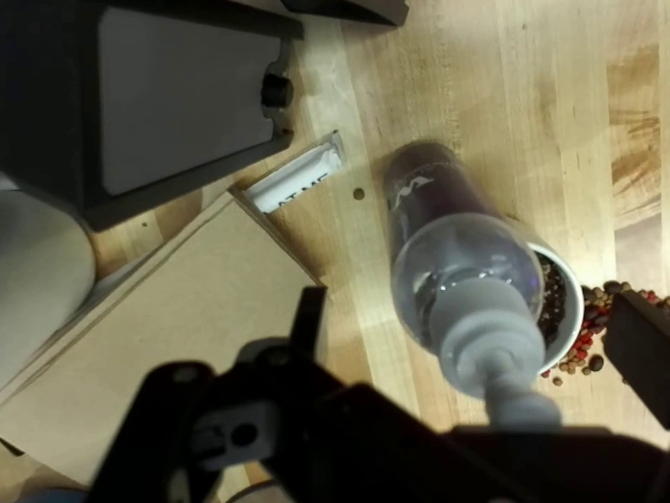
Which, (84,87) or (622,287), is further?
(622,287)

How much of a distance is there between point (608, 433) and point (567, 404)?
268mm

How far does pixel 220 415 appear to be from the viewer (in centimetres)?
10.8

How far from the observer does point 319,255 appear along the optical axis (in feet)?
1.025

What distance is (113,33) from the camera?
4.93 inches

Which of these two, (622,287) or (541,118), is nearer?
(541,118)

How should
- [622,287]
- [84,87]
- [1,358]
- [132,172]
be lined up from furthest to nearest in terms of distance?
[622,287], [1,358], [132,172], [84,87]

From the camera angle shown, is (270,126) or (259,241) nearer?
(270,126)

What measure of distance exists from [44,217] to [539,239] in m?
0.263

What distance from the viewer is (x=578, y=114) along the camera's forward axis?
0.882ft

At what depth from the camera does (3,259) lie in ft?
0.826

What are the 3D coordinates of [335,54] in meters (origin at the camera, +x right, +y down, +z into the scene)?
(0.000, -0.105, 0.274)

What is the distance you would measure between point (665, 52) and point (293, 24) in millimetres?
191

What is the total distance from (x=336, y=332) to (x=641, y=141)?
210mm

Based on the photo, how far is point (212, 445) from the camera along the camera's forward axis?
0.110 m

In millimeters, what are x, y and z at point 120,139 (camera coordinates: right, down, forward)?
(-54, -29, 135)

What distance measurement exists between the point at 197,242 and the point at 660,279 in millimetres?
270

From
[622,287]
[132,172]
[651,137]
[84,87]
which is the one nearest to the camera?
[84,87]

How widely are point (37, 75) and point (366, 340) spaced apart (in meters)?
0.245

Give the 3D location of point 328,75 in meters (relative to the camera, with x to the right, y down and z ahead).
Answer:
(-0.003, -0.095, 0.278)

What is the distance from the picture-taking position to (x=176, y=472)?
0.084 metres

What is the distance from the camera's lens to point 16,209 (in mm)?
282

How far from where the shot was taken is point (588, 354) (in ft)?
1.034
